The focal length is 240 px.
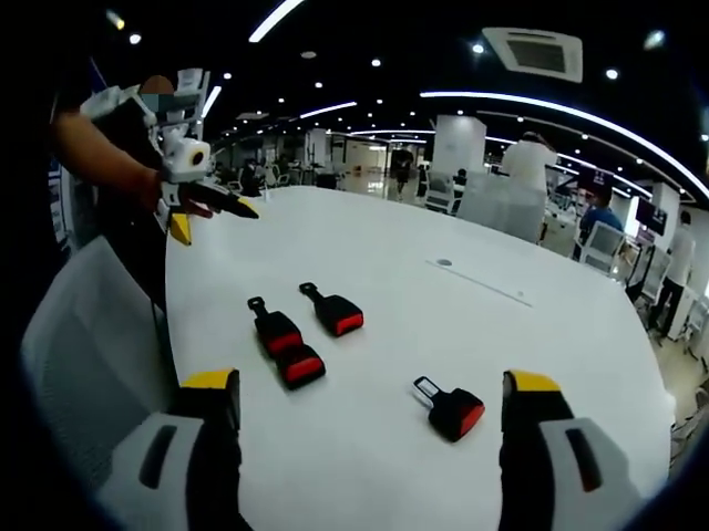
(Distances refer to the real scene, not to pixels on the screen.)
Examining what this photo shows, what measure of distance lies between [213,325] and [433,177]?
3138 millimetres

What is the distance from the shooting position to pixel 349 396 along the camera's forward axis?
23.5cm

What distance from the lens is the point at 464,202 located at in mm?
1113

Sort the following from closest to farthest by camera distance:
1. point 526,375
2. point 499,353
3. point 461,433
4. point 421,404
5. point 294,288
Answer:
point 526,375, point 461,433, point 421,404, point 499,353, point 294,288

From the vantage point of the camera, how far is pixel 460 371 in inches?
10.73

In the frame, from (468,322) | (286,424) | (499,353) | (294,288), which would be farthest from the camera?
(294,288)

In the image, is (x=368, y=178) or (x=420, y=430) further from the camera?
(x=368, y=178)

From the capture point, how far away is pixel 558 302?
17.20 inches

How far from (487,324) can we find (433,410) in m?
0.23

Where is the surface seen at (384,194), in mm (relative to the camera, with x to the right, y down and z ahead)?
(532, -1873, 5494)

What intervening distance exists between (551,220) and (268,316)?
3034mm

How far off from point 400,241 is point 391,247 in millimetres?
65

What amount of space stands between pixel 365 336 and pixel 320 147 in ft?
22.00

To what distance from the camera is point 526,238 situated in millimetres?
893

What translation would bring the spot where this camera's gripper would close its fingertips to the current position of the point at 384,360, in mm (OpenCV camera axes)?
(24, 55, 164)

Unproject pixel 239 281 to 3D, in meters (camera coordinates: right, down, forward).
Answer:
(-0.253, 0.023, 0.432)

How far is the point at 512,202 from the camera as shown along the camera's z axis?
92.9 centimetres

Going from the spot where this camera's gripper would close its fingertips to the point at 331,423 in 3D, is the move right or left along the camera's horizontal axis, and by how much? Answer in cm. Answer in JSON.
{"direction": "left", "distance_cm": 3.6}

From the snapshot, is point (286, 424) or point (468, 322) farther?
point (468, 322)

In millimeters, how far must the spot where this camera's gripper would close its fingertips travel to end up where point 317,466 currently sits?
130

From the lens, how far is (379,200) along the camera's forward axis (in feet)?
4.39

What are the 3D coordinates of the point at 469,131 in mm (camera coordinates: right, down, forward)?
(2307, -3044, 4049)

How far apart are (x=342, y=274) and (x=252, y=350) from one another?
25.8 cm

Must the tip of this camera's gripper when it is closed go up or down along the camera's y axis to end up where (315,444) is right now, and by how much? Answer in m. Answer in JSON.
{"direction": "down", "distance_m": 0.107}

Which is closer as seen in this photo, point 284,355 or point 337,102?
point 284,355

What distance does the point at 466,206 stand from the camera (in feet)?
3.62

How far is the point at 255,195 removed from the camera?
1.39 metres
